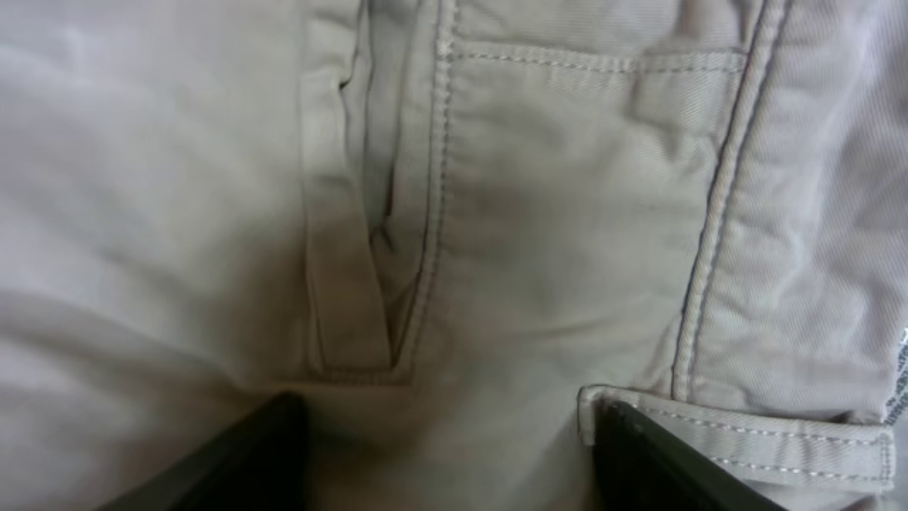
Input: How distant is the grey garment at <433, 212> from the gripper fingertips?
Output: roughly 0.043 m
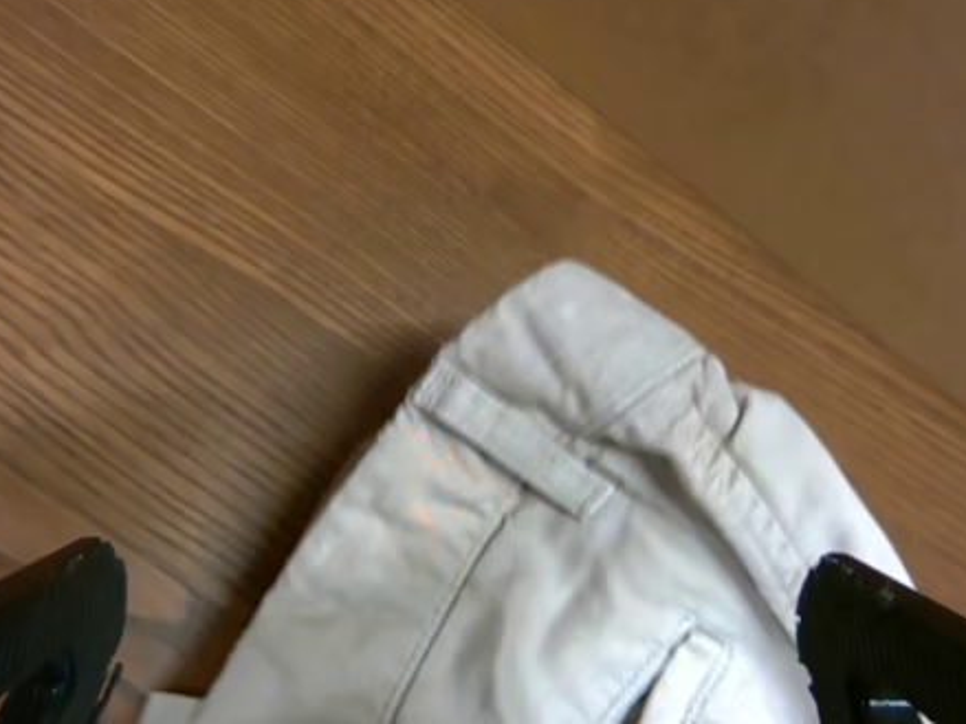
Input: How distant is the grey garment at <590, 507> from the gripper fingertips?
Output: roughly 0.089 m
